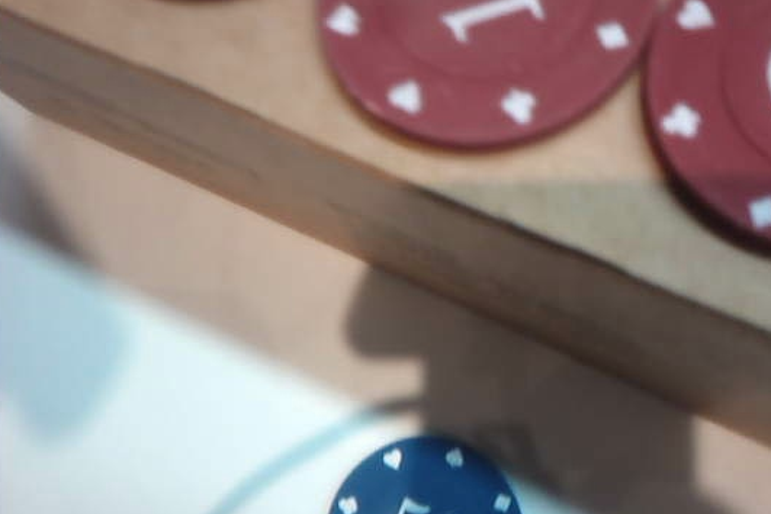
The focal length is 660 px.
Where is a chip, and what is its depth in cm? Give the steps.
Position in the image: (472, 48)
Endpoints: (325, 47), (641, 47)
Size in the image = 641 - 325 = 316 px
Physical size ≈ 3.5 cm
Depth = focal length × physical size / size in the image = 660 × 3.5 / 316 = 7.3 cm
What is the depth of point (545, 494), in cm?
12.9
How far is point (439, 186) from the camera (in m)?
0.074
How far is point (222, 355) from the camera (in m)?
0.143
